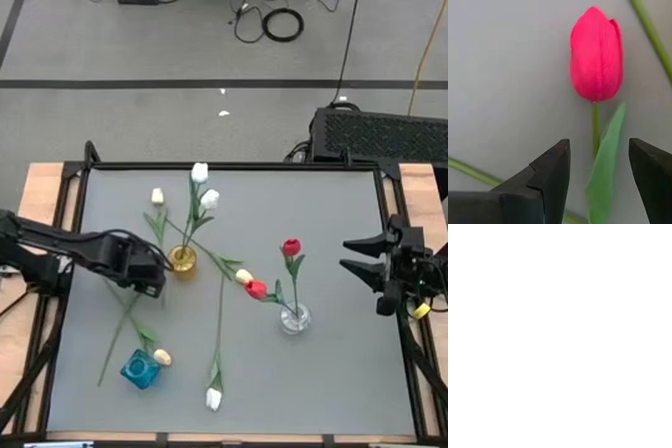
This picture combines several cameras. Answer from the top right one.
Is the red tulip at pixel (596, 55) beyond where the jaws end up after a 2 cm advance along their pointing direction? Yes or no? No
